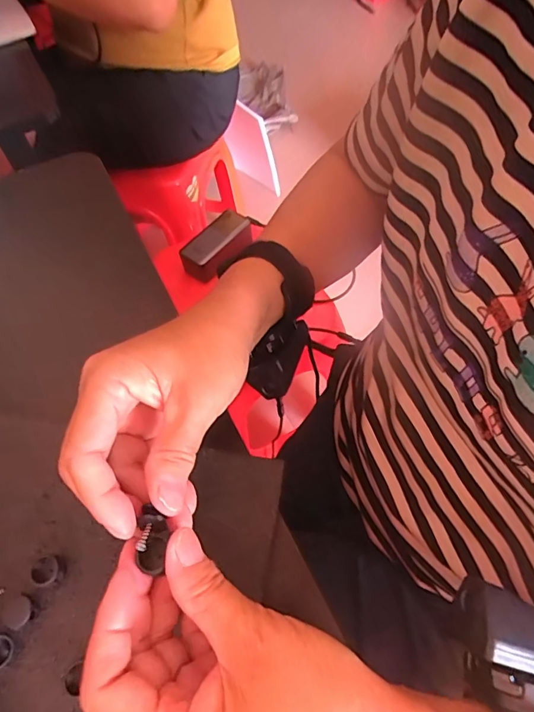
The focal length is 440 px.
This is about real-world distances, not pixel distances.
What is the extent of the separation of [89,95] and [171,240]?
0.403 meters

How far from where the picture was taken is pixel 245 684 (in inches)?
6.45

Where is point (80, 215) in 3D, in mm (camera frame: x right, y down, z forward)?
(-198, -150, 465)

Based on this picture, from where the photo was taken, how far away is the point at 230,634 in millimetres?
175

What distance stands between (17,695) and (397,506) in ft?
0.841

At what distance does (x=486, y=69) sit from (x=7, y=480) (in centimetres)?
36.5

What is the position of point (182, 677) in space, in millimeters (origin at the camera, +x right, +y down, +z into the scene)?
(-37, 139, 190)

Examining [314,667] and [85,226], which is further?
[85,226]

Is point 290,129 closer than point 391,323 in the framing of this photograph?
No

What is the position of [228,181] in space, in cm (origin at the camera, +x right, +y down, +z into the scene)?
(-10.4, -46.6, 117.1)

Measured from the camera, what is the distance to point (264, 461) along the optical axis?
0.929ft

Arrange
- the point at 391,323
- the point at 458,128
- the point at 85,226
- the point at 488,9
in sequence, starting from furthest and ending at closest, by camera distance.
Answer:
the point at 85,226 > the point at 391,323 > the point at 458,128 > the point at 488,9

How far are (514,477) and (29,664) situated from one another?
27.8 centimetres

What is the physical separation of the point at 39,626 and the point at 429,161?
1.141ft

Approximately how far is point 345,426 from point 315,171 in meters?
0.227

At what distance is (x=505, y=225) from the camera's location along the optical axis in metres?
0.210

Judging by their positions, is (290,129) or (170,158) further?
(290,129)

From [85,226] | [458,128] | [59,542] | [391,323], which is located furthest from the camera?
[85,226]

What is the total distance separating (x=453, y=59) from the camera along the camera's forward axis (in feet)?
0.728

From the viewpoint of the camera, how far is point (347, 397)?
1.406 ft

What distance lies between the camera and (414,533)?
12.34 inches

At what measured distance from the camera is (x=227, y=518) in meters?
0.271

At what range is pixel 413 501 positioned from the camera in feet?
1.027
